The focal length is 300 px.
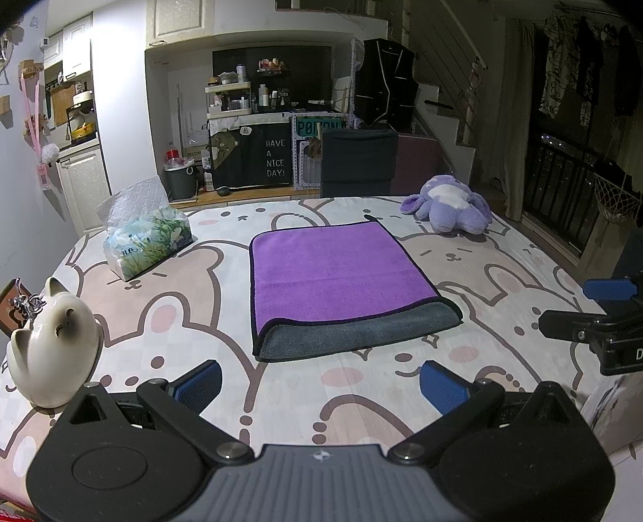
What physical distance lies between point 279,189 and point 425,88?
55.02 inches

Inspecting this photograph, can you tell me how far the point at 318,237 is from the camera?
0.594m

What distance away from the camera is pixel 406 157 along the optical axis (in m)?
1.885

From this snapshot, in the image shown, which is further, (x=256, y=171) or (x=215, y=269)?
(x=256, y=171)

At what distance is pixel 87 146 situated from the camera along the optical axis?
5.013ft

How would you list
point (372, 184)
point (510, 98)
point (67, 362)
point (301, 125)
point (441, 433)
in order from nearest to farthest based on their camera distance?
point (441, 433) < point (67, 362) < point (372, 184) < point (301, 125) < point (510, 98)

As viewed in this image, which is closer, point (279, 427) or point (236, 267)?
point (279, 427)

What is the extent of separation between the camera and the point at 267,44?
68.06 inches

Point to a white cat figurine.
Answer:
[52,349]

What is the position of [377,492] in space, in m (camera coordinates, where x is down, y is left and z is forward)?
(0.038, -0.011, 0.047)

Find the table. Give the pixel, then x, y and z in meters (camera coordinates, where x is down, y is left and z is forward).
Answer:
(523, 281), at (-0.023, -0.407, 0.502)

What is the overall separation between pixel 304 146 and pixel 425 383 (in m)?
2.162

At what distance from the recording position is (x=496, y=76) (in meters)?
1.998

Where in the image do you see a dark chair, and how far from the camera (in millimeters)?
(358, 161), 1292 millimeters

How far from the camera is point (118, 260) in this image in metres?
0.449

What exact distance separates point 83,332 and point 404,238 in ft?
1.991

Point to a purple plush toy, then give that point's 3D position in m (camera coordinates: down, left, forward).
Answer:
(450, 209), at (-0.188, -0.293, 0.610)

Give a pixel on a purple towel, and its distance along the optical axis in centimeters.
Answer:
[334,273], 49.9 centimeters

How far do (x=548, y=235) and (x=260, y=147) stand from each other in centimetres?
269.6

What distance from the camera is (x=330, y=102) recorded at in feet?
6.831

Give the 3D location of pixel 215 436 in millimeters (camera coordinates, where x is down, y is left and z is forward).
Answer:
(35, 25, 64)

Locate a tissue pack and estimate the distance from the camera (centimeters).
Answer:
(145,241), 47.6 centimeters

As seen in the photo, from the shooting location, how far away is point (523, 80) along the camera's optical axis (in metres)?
1.847
